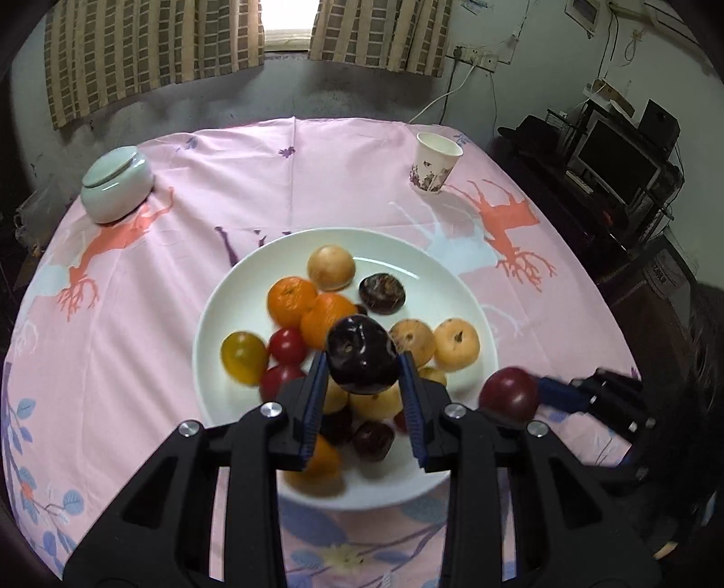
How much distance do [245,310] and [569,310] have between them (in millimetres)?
385

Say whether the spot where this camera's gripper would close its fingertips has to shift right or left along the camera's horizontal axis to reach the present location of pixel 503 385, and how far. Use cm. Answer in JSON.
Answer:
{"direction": "right", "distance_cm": 7.8}

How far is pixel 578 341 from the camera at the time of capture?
26.7cm

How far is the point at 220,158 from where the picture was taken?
400 mm

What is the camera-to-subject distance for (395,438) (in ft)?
0.64

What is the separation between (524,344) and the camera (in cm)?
26.3

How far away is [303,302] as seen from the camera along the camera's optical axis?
8.65 inches

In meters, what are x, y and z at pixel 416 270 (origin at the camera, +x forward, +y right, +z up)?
(0.283, 0.056, 0.017)

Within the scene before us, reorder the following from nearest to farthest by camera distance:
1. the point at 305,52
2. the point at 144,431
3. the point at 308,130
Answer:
the point at 144,431, the point at 308,130, the point at 305,52

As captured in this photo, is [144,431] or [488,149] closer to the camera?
[144,431]

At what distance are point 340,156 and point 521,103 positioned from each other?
1.15 m

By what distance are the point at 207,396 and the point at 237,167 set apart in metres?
0.36

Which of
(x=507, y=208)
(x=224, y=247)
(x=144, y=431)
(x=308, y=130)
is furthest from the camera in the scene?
(x=308, y=130)

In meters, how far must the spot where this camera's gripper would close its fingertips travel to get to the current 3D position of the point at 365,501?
0.11

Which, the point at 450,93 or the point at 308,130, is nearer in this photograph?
the point at 308,130

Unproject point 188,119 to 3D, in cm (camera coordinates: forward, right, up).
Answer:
(75.0, -65.0, 63.0)

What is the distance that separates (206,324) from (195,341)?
0.02m

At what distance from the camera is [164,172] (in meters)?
0.36

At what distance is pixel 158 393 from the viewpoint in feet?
0.61

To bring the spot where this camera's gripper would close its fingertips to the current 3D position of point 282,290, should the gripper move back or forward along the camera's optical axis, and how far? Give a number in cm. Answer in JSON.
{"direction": "forward", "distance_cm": 8.8}

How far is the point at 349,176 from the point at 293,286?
25.3 centimetres

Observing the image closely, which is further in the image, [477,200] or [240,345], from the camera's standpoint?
[477,200]

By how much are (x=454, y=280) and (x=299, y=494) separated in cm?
23.2

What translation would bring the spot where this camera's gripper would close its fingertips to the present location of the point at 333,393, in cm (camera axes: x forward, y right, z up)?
(4.0, -1.8, -3.4)

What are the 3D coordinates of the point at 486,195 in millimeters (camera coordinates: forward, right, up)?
(421, 212, 156)

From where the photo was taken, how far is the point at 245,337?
0.19 meters

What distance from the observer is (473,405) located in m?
0.20
